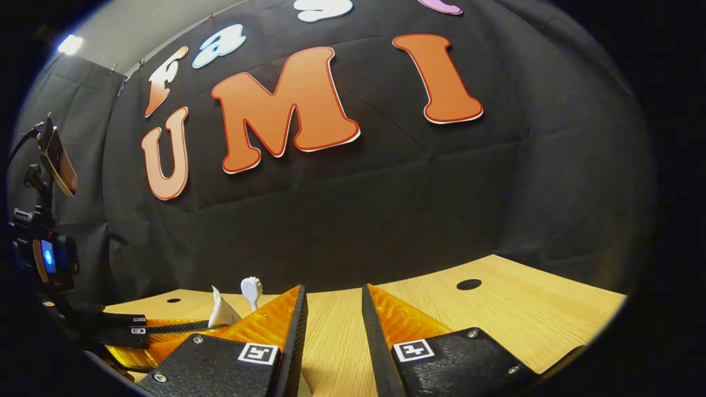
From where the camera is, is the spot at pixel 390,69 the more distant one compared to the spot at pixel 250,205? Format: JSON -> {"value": false}
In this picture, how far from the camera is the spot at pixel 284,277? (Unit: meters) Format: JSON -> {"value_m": 0.533}
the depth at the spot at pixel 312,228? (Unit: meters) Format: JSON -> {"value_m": 0.511}
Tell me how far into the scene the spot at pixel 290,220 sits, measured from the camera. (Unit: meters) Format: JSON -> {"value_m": 0.514}
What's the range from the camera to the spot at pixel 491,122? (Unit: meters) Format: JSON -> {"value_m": 0.429}
